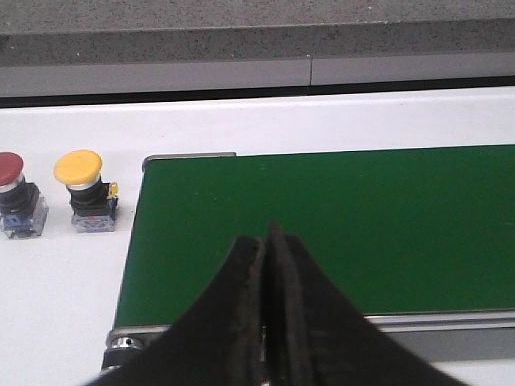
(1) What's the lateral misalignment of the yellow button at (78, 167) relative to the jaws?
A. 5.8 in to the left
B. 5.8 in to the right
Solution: A
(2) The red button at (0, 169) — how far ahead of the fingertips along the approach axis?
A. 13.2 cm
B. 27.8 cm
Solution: B
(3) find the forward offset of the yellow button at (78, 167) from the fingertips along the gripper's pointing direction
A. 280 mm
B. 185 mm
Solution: A
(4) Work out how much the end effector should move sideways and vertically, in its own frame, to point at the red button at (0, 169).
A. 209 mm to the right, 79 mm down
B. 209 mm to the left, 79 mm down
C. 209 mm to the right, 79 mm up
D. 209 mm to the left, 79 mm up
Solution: B
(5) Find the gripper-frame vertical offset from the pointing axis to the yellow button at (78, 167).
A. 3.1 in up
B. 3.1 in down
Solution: B
